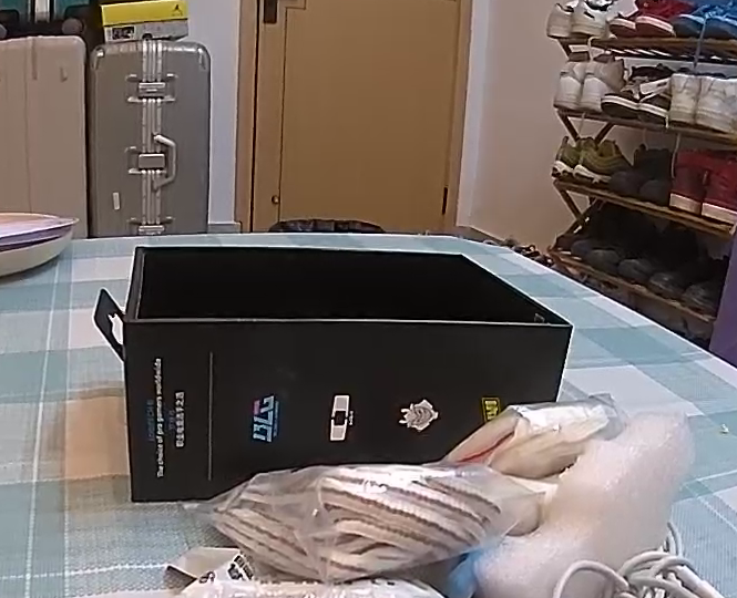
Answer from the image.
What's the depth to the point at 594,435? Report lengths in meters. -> 0.2 meters
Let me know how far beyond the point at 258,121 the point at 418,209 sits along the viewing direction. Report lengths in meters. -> 0.4 meters
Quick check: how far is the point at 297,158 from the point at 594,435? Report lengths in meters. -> 2.4 meters
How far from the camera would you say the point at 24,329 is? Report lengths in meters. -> 0.4 meters
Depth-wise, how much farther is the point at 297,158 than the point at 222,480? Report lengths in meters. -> 2.3 meters
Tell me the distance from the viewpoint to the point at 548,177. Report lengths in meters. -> 2.4 meters
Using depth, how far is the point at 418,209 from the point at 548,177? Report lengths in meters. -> 0.6 meters
